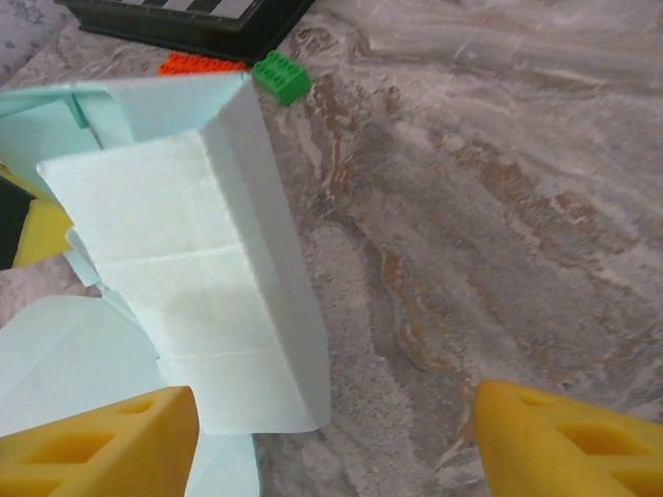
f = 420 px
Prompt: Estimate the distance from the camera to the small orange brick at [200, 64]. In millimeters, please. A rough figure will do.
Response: 403mm

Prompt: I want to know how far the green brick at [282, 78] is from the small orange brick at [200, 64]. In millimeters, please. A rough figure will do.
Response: 105mm

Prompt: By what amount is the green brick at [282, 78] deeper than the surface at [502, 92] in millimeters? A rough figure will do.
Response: 49mm

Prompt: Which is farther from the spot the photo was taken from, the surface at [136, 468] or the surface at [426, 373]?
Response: the surface at [426, 373]

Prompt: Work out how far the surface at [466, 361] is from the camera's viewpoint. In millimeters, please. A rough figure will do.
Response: 229mm

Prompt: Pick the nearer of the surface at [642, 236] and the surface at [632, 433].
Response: the surface at [632, 433]

